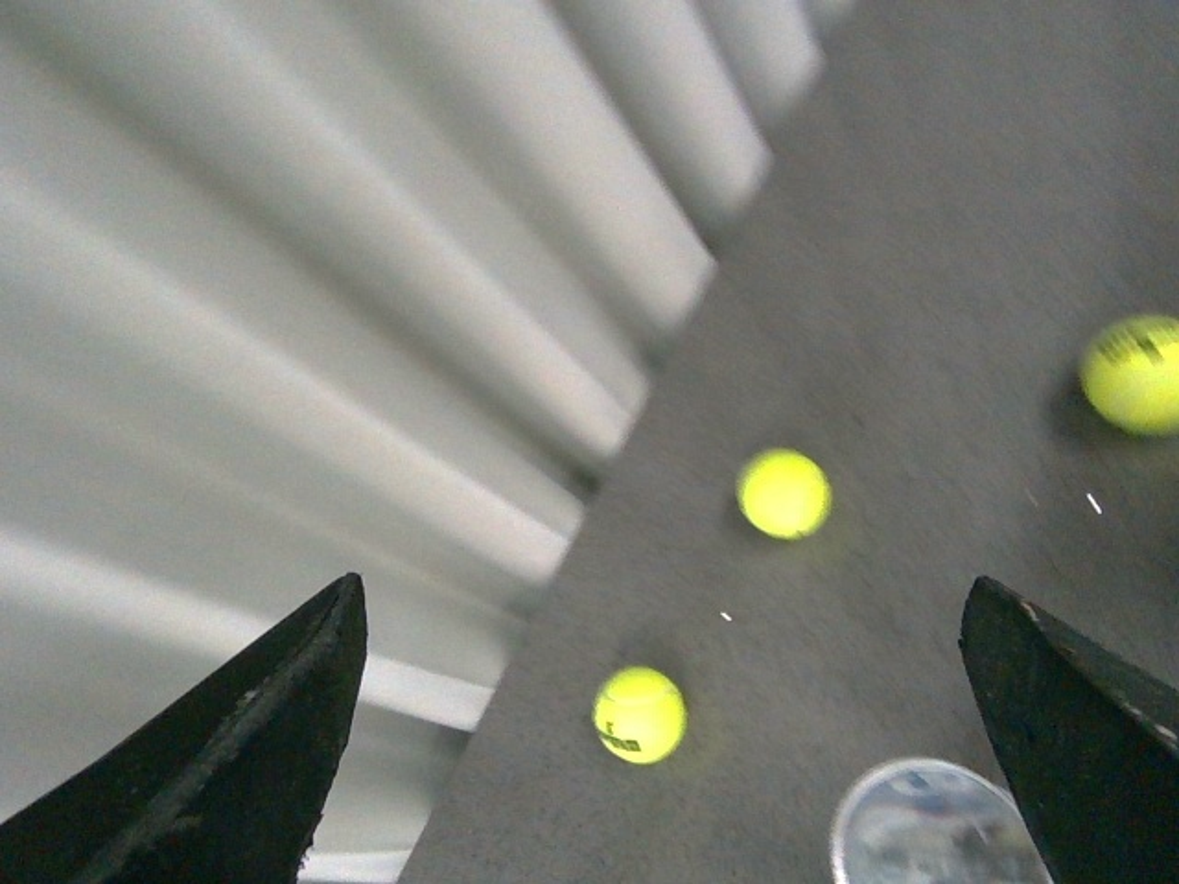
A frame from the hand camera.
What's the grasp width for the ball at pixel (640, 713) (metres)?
0.068 metres
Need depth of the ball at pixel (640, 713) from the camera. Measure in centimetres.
53.2 centimetres
